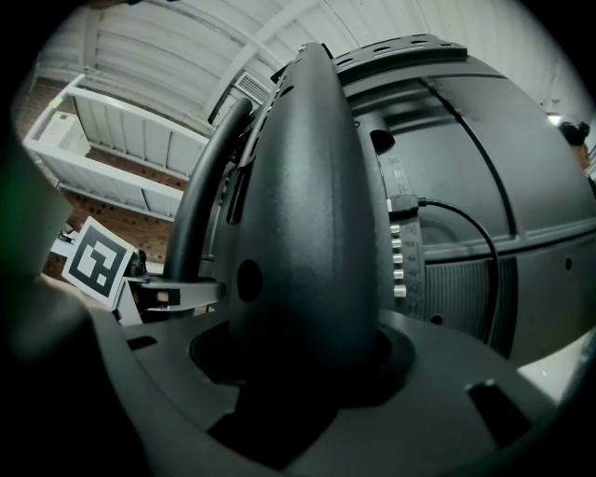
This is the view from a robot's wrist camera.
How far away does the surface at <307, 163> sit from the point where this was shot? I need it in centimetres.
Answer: 9.4 centimetres
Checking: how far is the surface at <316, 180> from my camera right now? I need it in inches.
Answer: 3.6 inches
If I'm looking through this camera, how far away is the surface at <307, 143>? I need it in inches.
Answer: 3.8 inches
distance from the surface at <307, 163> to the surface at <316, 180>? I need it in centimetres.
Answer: 1.5 centimetres
